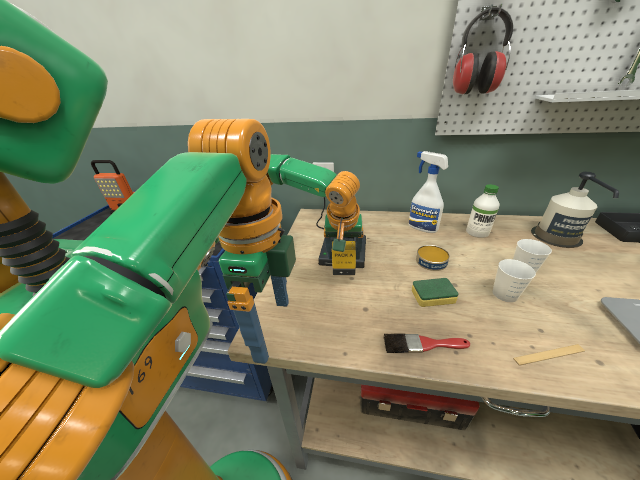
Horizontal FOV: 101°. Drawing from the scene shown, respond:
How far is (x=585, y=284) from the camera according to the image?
0.69 metres

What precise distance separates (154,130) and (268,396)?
4.450 ft

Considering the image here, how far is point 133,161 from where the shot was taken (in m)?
1.18

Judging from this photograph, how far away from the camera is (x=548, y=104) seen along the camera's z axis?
0.79 metres

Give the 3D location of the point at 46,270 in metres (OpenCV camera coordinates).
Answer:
(-0.282, 0.031, 0.272)

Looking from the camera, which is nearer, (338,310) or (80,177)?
(338,310)

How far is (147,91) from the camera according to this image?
1.00 metres

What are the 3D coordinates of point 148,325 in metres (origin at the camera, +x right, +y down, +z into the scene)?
(-0.087, 0.043, 0.134)

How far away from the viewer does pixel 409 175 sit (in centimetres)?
99.7

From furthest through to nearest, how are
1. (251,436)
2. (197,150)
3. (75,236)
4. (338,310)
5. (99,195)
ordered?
(99,195) → (251,436) → (75,236) → (338,310) → (197,150)

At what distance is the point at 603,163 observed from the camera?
0.86 meters

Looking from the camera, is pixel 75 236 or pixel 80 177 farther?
pixel 80 177

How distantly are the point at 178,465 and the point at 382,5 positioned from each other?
4.456 feet

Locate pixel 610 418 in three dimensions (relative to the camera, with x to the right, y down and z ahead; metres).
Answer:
(0.624, 0.383, 0.567)

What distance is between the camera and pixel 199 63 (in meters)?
0.92

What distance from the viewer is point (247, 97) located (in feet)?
3.12

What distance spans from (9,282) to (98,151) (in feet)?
3.69

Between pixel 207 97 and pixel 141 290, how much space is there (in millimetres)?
1058

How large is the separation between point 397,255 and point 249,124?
28.13 inches

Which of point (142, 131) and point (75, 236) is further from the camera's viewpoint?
point (142, 131)

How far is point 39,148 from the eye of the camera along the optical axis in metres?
0.21

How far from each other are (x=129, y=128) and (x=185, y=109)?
0.29 metres

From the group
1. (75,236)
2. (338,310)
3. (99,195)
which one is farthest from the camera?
(99,195)
